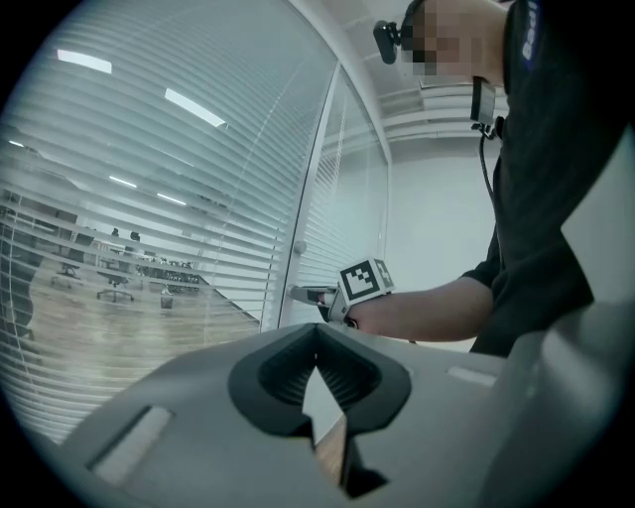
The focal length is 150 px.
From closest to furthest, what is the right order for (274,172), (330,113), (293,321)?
(274,172)
(293,321)
(330,113)

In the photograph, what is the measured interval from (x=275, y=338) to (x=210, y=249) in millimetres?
228

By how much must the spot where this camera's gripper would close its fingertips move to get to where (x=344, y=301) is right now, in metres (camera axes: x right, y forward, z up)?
(0.035, 0.125, -0.026)

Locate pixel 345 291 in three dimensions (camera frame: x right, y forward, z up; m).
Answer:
(0.045, 0.237, -0.063)

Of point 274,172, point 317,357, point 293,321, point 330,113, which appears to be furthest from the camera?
point 330,113

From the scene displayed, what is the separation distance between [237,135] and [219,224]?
18.3 centimetres

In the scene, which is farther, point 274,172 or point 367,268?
point 274,172

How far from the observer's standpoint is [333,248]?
1.759 ft

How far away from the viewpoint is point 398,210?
1.163 m

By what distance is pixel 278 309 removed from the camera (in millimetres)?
336

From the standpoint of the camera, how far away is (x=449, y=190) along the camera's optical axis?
38.56 inches

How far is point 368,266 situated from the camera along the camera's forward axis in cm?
23.2

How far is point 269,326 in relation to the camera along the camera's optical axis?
0.328 meters

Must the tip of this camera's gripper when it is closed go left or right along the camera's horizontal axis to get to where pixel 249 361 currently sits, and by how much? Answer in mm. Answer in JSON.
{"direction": "left", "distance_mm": 39}

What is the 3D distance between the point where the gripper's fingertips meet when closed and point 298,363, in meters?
0.039

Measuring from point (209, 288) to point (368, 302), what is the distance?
27.3 centimetres

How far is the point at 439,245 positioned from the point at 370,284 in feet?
3.603

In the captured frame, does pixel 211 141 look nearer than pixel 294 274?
Yes

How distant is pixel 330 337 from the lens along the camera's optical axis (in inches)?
3.39

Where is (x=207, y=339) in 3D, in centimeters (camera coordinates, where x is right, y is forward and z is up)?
(-21.1, 22.5, -16.8)

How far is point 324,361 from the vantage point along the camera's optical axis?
90mm

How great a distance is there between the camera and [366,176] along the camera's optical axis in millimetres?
754

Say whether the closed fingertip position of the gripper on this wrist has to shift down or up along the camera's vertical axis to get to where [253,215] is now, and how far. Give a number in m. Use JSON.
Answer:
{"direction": "up", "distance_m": 0.129}

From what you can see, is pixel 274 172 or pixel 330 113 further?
pixel 330 113

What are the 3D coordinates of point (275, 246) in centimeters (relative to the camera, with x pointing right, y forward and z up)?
(-9.8, 33.7, 1.4)

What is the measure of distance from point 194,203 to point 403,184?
1515mm

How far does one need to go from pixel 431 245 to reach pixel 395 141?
129.4 centimetres
